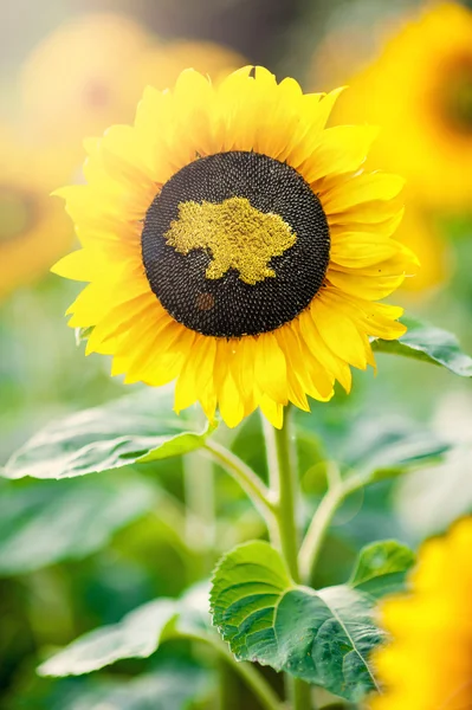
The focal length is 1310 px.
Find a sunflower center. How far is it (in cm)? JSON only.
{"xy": [234, 244], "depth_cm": 69.3}
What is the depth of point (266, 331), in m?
0.707
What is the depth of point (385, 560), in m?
0.777
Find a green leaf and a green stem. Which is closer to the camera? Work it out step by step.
Green leaf: at (134, 634), depth ≈ 83.1 cm
Green stem: at (286, 497), depth ≈ 75.3 cm
Comparison: 75.3 < 83.1
Answer: green stem
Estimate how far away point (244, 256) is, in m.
0.695
